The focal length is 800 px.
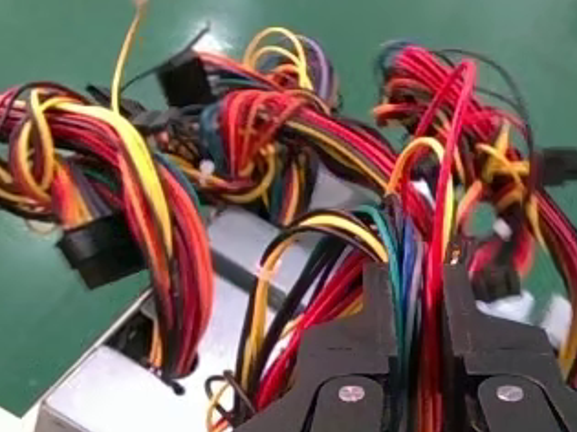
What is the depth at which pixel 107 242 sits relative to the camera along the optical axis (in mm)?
263

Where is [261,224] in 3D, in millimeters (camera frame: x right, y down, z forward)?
(-10, 4, 310)

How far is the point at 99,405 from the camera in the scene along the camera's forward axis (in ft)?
0.841

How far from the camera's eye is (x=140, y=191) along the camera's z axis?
0.252 metres

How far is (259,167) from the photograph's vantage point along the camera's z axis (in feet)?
1.016

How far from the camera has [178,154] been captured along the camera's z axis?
306mm

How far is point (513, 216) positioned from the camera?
292 mm

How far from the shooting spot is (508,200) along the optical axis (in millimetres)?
289

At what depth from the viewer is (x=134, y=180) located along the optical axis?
0.252 meters

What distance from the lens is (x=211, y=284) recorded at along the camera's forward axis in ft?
0.853
